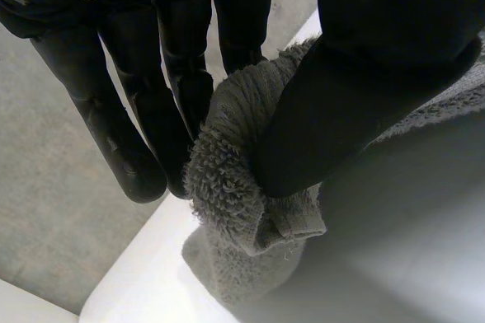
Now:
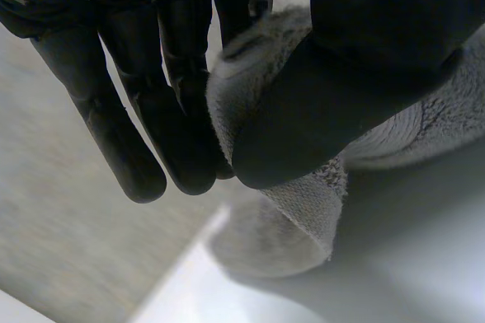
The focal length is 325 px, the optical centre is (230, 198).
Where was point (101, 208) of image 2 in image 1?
[63, 188]
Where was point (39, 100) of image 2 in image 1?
out of view
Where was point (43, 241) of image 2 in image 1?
[9, 220]
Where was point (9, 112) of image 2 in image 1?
out of view
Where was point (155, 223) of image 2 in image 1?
[115, 201]
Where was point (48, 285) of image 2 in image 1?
[17, 259]
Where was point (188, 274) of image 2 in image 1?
[146, 245]
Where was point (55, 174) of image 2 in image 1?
[17, 158]
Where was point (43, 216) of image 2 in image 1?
[7, 197]
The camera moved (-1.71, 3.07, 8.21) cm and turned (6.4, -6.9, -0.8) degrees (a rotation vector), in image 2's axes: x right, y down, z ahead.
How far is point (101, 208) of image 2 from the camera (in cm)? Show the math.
Same point in image 1: (63, 188)
Lens distortion: small
Without the rotation = (63, 188) rotated by (-6.4, 6.9, 0.8) degrees = (109, 222)
Parallax in y = 222 − 208 = 14 px
Pixels from centre = 222 − 198 = 24 px
Depth = (focal length × move down − pixels from centre × move ahead) / parallax = (325 × 3.07 − 24 × 8.21) / 14 = (997.75 − 197.04) / 14 = 800.71 / 14 = 57.2 cm
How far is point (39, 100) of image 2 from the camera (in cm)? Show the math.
Same point in image 1: out of view, so can't triangulate
Estimated depth ≈ 51.8 cm
